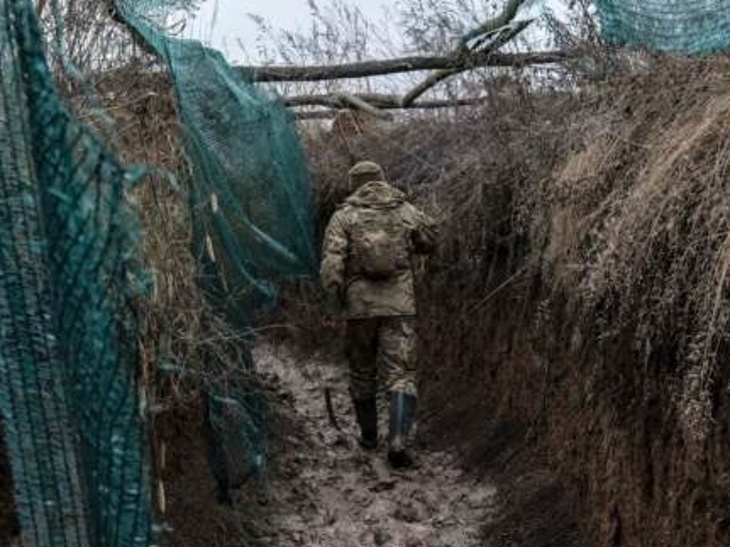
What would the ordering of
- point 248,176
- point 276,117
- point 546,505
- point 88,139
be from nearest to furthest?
point 88,139 < point 546,505 < point 248,176 < point 276,117

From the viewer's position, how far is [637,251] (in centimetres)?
402

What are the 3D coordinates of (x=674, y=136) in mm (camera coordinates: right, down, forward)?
(1159, -513, 4208)

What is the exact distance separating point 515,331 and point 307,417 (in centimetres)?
239

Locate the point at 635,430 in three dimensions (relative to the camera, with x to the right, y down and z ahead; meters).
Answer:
(1.03, 0.60, 4.31)

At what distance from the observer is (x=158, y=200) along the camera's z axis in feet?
15.3

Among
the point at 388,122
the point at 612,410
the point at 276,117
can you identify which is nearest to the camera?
the point at 612,410

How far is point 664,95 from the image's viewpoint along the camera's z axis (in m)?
4.84

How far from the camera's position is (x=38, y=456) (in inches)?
87.7

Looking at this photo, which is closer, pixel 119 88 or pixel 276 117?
pixel 119 88

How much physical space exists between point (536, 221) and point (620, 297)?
199 centimetres

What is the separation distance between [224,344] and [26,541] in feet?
9.84

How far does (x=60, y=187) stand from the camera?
6.88 feet

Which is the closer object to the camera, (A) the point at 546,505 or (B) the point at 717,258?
(B) the point at 717,258

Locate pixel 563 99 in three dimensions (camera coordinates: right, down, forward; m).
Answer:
(1.20, -1.05, 6.79)

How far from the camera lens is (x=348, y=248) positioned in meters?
7.81

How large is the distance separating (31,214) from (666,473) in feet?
8.59

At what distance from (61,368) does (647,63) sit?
155 inches

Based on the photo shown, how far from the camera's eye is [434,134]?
394 inches

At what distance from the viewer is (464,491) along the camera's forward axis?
6704 mm

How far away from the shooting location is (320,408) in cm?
925

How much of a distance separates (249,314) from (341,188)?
5.44 metres

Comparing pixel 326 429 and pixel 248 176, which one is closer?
pixel 248 176
